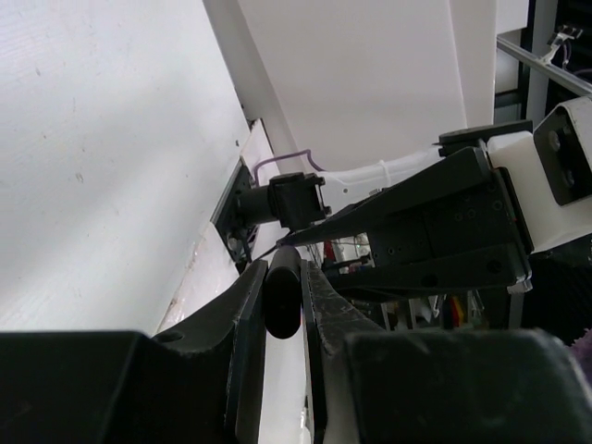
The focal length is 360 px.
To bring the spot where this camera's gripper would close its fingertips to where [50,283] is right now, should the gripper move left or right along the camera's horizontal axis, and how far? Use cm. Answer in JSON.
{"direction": "left", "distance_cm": 17.1}

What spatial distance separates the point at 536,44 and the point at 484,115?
3.571 meters

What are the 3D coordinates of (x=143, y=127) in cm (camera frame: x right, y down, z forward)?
(-17.1, -11.0, 39.7)

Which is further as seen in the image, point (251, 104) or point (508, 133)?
point (251, 104)

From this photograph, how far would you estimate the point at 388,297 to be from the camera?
0.221 m

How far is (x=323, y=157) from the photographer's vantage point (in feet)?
2.994

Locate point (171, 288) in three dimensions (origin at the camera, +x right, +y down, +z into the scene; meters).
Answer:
(-0.139, 0.067, 0.395)

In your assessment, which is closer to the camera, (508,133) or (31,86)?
(31,86)

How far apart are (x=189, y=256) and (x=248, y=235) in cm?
18.9

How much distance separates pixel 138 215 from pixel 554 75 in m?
1.542

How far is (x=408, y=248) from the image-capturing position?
0.235 metres

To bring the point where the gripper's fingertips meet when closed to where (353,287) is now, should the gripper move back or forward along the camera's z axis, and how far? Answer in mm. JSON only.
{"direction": "forward", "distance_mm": 57}

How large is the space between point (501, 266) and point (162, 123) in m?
0.395

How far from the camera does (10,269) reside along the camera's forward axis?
23.0cm

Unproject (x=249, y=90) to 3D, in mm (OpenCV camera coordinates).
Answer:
(-109, -302, 796)

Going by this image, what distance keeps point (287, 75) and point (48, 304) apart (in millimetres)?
676

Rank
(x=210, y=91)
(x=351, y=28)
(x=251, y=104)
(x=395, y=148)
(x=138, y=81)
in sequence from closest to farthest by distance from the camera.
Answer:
(x=138, y=81), (x=210, y=91), (x=351, y=28), (x=251, y=104), (x=395, y=148)

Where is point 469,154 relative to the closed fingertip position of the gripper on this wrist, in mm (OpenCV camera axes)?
(95, -54, 39)

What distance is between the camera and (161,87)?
0.445 metres

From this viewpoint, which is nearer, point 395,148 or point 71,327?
point 71,327

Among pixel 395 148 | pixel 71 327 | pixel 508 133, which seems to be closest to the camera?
pixel 71 327

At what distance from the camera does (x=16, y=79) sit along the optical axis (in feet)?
0.841

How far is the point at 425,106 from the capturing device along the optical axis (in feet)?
2.842

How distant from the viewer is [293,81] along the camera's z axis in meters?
0.796

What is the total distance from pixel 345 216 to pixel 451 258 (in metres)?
0.062

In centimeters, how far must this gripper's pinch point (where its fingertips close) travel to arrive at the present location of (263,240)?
55.9

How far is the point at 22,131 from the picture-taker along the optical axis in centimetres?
25.4
